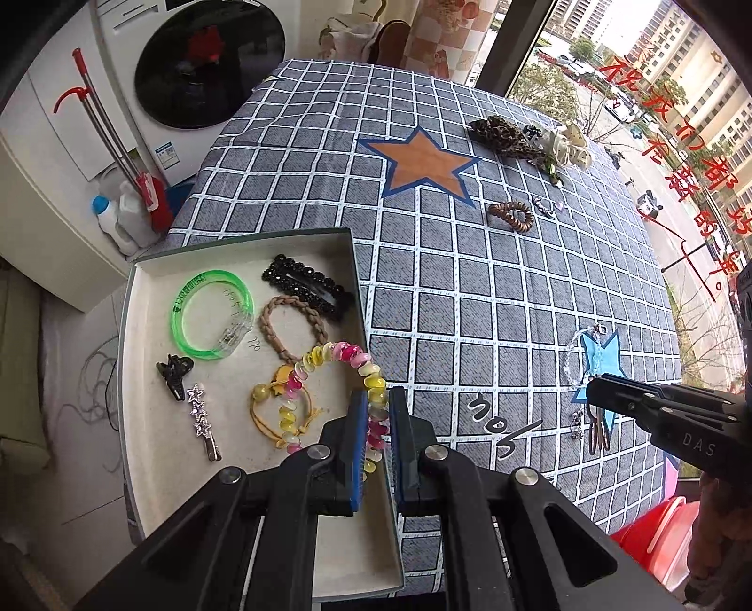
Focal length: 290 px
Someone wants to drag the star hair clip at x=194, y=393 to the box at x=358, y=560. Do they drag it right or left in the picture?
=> Right.
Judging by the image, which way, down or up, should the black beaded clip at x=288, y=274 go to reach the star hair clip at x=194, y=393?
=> Down.
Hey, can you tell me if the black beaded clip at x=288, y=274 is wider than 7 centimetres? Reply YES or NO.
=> NO.
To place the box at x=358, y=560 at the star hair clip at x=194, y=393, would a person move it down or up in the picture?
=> Up.
